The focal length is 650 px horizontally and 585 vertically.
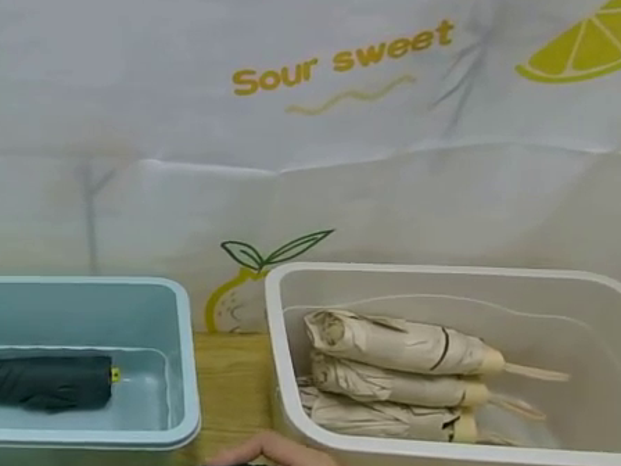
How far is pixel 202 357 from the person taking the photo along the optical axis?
777 mm

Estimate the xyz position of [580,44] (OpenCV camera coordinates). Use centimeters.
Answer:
(20.5, -16.8, 63.6)

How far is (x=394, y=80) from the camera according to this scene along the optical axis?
59.0 centimetres

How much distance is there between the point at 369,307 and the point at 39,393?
34.6 centimetres

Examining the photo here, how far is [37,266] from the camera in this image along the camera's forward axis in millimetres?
664

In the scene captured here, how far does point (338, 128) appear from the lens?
598 mm

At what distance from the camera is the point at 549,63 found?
0.642 meters

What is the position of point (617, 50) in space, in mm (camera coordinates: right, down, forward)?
(231, -160, 638)

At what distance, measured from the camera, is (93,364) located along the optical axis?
645 millimetres

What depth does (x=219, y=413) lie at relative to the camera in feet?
2.298

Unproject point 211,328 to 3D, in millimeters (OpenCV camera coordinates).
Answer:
(-114, 127, 780)

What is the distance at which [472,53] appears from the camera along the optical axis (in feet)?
2.002

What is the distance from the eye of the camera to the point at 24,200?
24.11 inches
